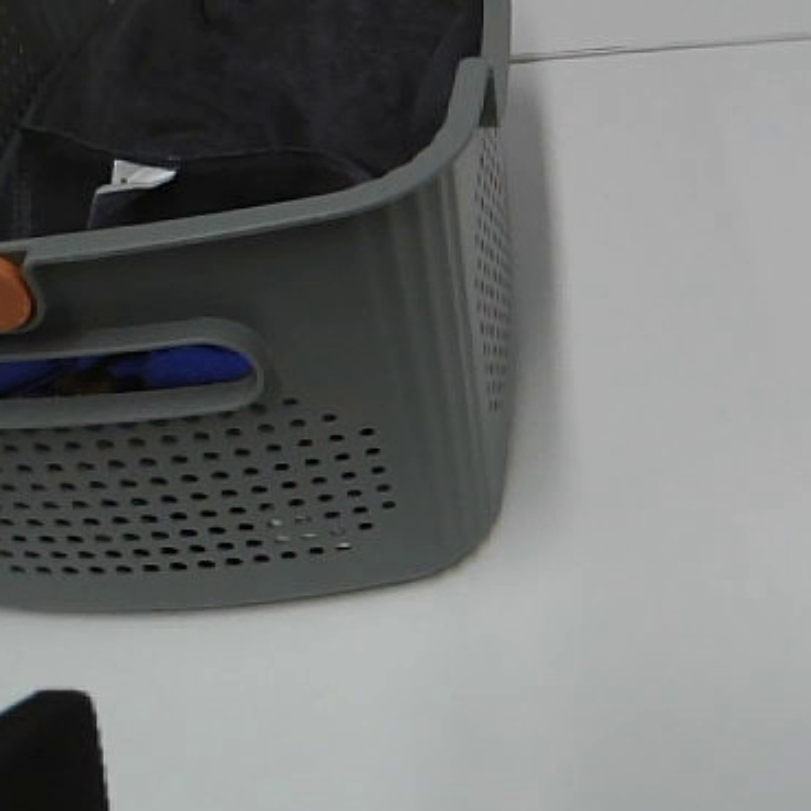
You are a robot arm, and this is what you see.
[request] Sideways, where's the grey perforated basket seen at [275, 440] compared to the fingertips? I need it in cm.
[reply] left 8.1
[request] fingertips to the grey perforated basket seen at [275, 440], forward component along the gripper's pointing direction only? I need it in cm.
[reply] 23.6
